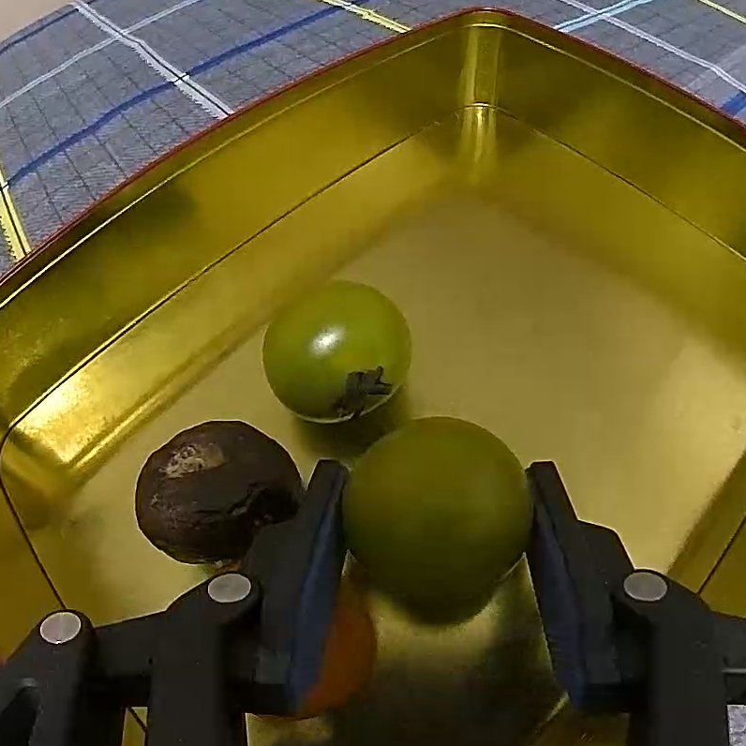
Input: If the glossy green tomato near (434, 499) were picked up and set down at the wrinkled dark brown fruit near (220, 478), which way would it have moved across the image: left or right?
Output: left
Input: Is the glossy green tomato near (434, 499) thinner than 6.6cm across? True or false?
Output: true
